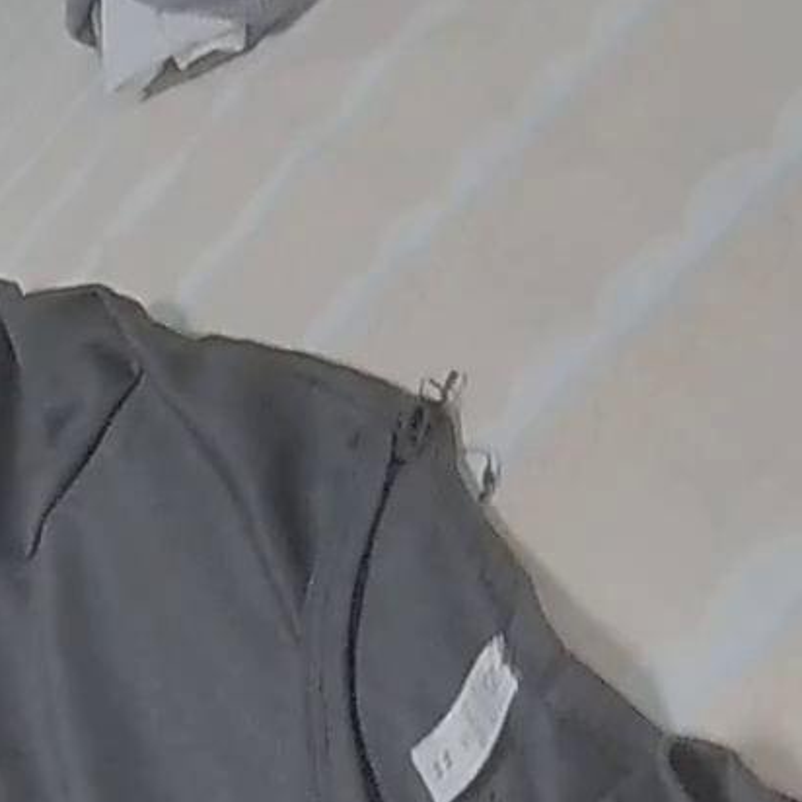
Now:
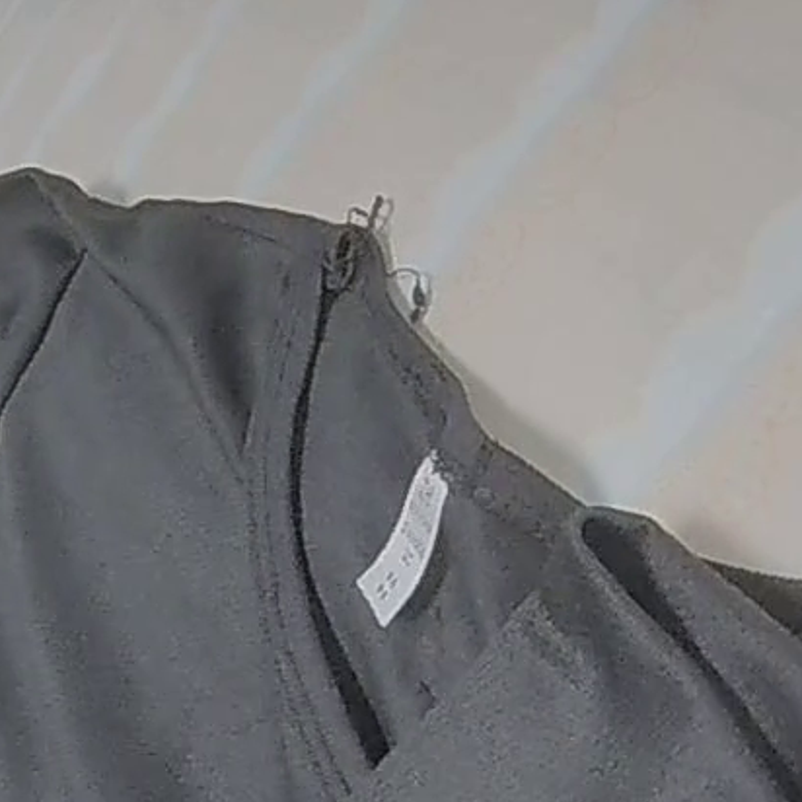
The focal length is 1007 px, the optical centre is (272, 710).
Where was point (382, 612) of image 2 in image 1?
[438, 791]
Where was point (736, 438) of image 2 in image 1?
[797, 666]
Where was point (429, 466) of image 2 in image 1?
[494, 653]
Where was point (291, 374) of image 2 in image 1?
[353, 535]
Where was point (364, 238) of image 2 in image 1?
[437, 411]
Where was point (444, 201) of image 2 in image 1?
[520, 387]
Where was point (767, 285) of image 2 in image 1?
out of view
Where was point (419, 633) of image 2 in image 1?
out of view
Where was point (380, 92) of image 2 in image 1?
[461, 260]
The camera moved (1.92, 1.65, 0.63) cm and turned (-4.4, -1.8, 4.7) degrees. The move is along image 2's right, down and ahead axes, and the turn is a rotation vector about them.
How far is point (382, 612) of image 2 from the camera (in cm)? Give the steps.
Same point in image 1: (438, 791)
Lens distortion: small
Corrected for the turn = (438, 791) rotated by (4.4, 1.8, -4.7) degrees = (473, 699)
Disparity in x = 473 − 382 = 91 px
Pixels from centre = 473 − 272 = 201 px
Depth = (focal length × move right − pixels from centre × move ahead) ÷ disparity = (1007 × 1.92 − 201 × 0.63) ÷ 91 = (1933.44 − 126.63) ÷ 91 = 1806.81 ÷ 91 = 19.9 cm
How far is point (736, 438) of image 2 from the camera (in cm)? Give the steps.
Same point in image 1: (797, 666)
Lens distortion: too large to triangulate
Estimated depth ≈ 15.2 cm
